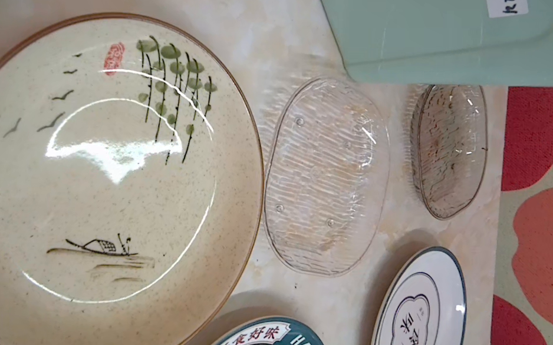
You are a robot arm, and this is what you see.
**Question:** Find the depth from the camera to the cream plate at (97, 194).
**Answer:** 21.3 centimetres

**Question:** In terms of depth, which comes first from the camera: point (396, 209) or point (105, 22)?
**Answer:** point (105, 22)

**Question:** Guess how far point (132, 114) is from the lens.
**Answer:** 22.1 centimetres

